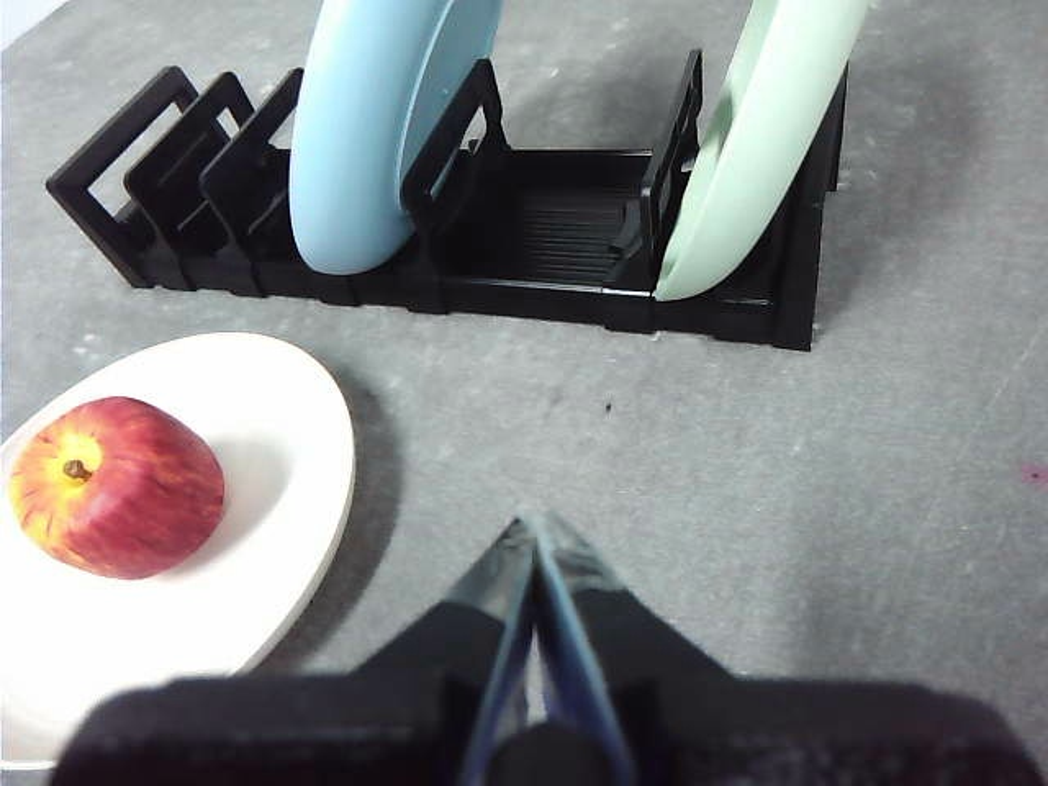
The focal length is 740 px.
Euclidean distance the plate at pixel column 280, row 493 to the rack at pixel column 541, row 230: 19.2 centimetres
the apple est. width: 7.5 centimetres
